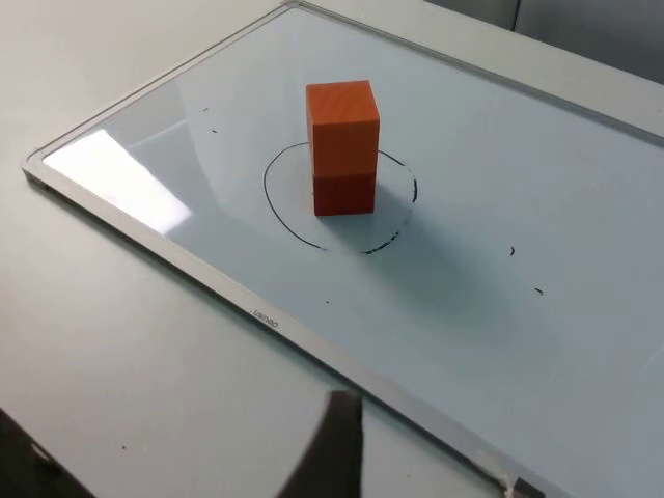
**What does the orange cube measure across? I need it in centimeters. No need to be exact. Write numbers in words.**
Five centimetres

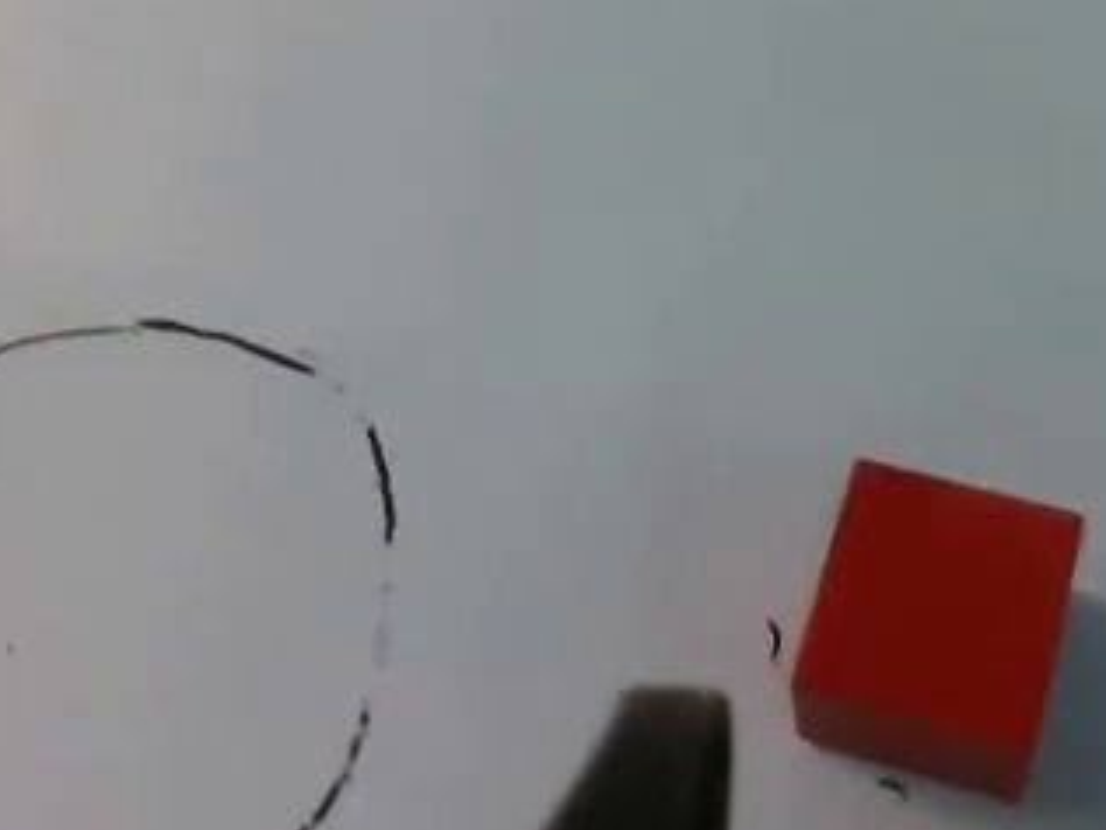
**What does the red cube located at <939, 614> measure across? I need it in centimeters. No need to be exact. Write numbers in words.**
Five centimetres

